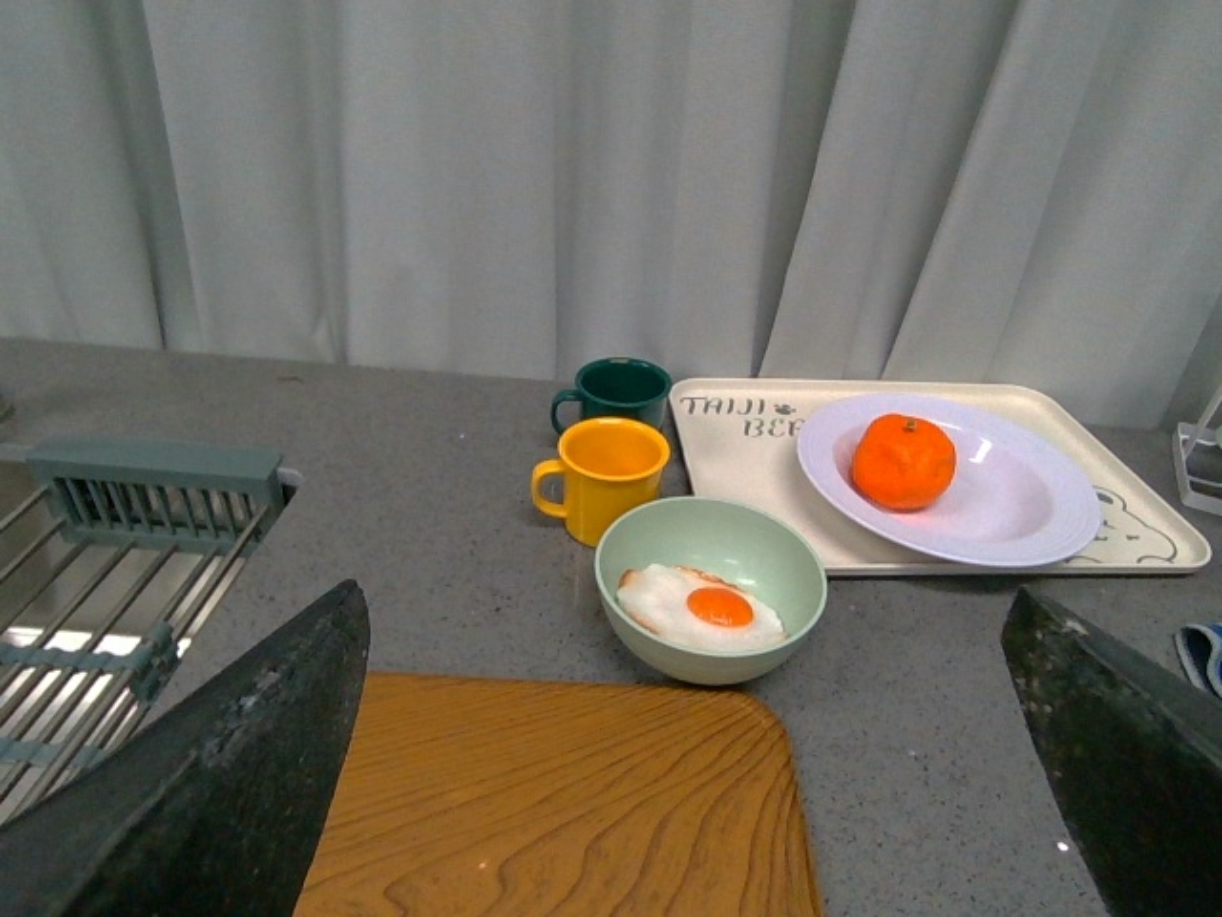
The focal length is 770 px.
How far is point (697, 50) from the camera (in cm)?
59.3
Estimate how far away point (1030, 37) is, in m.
0.570
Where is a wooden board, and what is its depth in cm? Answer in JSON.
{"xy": [552, 803], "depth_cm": 36.8}
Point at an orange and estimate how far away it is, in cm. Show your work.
Location: (902, 461)
Opposite edges: (855, 448), (951, 480)
Span in pixels = sqrt((951 - 855)^2 + (480 - 448)^2) = 101 px
Physical span: about 7.4 cm
Depth = focal length * physical span / span in pixels = 770 * 7.4 / 101 = 56.4 cm
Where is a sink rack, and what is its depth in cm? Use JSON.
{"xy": [115, 553], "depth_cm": 61.2}
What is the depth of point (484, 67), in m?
0.610
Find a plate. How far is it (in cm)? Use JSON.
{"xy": [1032, 509], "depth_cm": 60.6}
